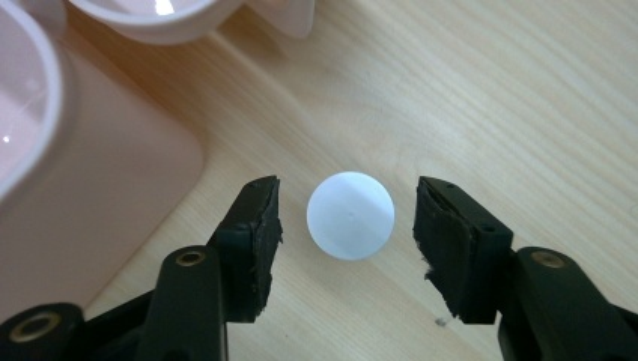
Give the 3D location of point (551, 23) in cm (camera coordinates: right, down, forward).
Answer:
(15.3, -10.3, 21.3)

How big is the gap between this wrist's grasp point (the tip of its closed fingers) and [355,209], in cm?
3.7

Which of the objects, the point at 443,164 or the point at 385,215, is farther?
the point at 443,164

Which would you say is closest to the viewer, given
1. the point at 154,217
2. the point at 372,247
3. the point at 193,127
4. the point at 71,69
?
the point at 71,69

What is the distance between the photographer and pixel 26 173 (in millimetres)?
76

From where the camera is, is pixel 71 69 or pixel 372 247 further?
pixel 372 247

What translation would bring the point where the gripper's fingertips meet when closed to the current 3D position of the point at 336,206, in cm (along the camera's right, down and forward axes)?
(-0.1, 0.6, 3.5)

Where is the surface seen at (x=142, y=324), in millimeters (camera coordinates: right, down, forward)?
(-35, 29, 65)

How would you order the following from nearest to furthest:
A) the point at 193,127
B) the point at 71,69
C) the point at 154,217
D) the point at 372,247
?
the point at 71,69 → the point at 372,247 → the point at 154,217 → the point at 193,127

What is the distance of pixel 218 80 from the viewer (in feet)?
0.672

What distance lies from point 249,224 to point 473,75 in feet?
0.636

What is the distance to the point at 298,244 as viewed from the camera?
0.200 meters

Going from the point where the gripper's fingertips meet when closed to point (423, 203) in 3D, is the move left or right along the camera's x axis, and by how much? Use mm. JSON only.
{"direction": "right", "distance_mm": 24}

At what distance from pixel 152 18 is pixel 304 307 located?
0.169 m

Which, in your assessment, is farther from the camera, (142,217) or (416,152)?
(416,152)

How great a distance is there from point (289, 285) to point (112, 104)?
5.54 inches

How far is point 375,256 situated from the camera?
0.659 ft

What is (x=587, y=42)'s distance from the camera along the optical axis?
21.3 centimetres

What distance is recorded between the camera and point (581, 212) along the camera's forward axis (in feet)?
0.674

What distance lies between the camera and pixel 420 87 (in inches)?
8.20

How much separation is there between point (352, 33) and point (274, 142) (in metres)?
0.086

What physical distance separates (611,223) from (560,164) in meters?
0.048

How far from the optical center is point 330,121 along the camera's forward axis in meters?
0.206

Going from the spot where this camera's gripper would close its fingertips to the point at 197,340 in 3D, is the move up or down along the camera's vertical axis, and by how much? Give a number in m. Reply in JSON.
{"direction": "down", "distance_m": 0.017}

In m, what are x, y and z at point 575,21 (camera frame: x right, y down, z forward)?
(0.169, -0.104, 0.214)

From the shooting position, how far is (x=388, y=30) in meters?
0.210

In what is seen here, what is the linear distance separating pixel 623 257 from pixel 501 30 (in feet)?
0.536
